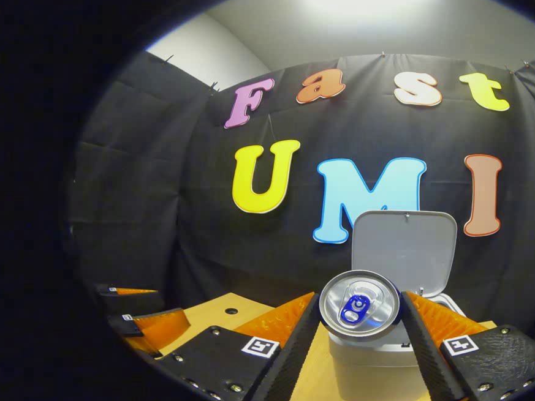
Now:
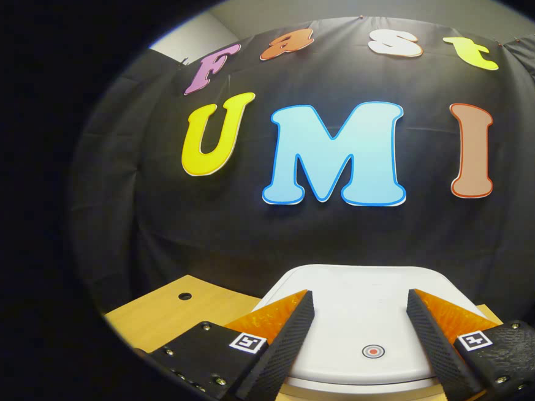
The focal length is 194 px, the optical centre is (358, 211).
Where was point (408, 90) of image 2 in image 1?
[430, 143]
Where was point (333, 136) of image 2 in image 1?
[370, 189]
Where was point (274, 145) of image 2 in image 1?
[322, 194]
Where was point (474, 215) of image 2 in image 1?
[483, 249]
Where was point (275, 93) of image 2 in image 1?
[317, 142]
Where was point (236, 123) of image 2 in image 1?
[286, 170]
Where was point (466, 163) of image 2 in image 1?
[476, 208]
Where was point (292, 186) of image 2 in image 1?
[338, 229]
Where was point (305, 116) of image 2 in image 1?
[346, 170]
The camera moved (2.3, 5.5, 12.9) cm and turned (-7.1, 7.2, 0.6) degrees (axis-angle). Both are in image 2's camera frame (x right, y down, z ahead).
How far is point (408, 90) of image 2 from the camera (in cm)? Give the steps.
In image 1: (430, 143)
Lens distortion: too large to triangulate
Depth by eye ≈ 40.5 cm
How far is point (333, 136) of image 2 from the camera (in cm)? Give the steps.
In image 1: (370, 189)
Lens distortion: too large to triangulate
Depth by eye ≈ 41.7 cm
